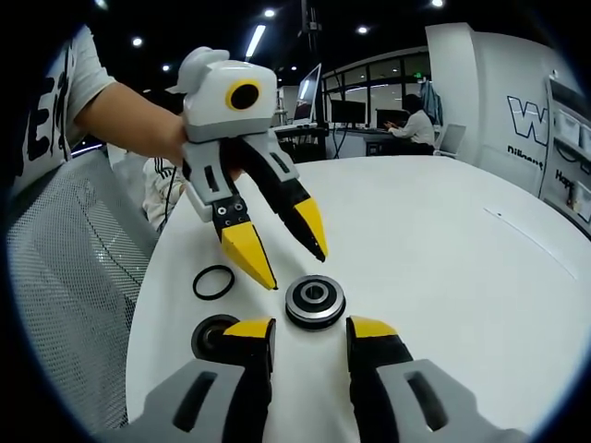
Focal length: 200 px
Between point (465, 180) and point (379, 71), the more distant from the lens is point (379, 71).
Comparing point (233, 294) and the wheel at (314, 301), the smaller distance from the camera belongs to the wheel at (314, 301).
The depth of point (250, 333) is 8.5 cm.
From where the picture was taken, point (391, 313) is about 12.9 cm away.
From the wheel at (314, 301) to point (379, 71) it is 442.9 cm.
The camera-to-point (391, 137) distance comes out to 180.7 cm.
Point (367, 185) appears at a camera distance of 37.4 cm.
